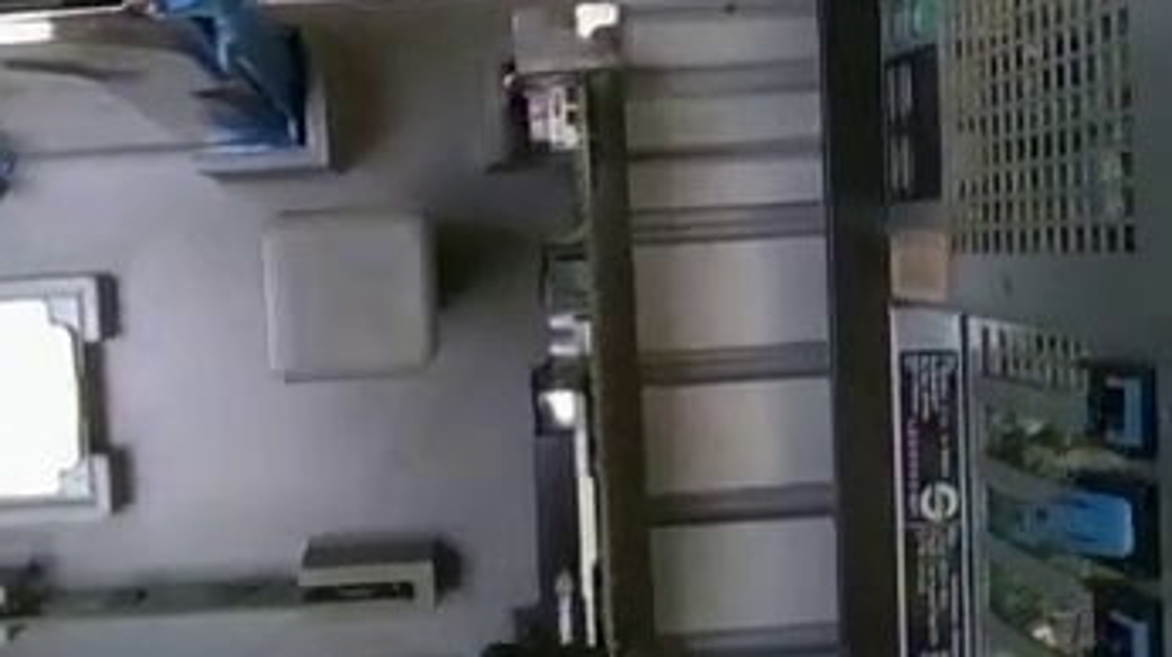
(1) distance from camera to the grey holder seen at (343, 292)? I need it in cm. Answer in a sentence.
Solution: The camera is separated from the grey holder seen at (343, 292) by 22.3 centimetres.
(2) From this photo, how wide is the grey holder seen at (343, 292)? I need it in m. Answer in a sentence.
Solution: A gripper closing on the grey holder seen at (343, 292) needs an opening of about 0.029 metres.
